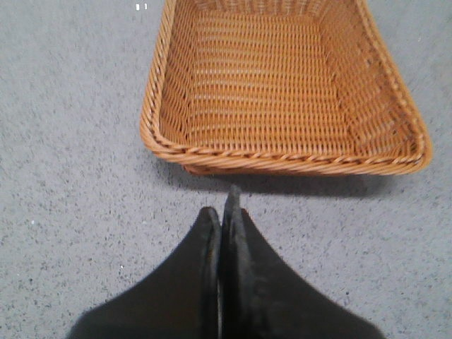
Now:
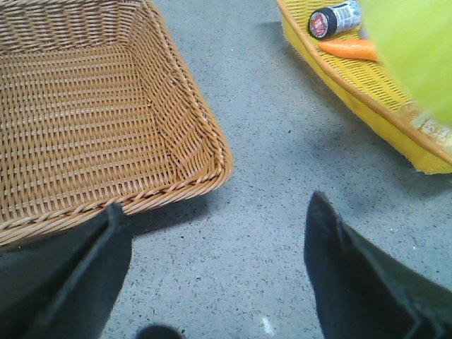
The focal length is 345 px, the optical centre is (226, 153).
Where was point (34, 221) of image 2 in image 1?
[249, 156]
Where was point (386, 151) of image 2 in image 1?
out of view
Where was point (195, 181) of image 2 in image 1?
[391, 161]
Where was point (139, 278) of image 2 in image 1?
[310, 233]
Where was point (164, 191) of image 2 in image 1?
[361, 162]
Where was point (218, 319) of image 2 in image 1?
[382, 296]
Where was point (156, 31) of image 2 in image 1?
[355, 8]
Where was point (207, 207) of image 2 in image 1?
[380, 190]
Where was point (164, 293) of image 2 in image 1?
[332, 254]
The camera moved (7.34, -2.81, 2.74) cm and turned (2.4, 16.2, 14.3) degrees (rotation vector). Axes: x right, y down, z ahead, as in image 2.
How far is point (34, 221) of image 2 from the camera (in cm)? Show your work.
Match in image 1: (249, 156)
Lens distortion: small
Corrected for the turn = (249, 156) rotated by (-2.4, -16.2, -14.3) degrees = (153, 177)
Shift in x = 153 − 34 = 119 px
Pixels from centre = 153 − 226 = -73 px
Depth = (focal length × move right − pixels from centre × move ahead) ÷ shift = (345 × 7.34 − (-73) × 2.74) ÷ 119 = (2532.3 − (-200.02)) ÷ 119 = 2732.32 ÷ 119 = 23.0 cm
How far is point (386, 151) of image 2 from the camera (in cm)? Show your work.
Match in image 1: out of view, so can't triangulate
Depth by eye ≈ 42.3 cm
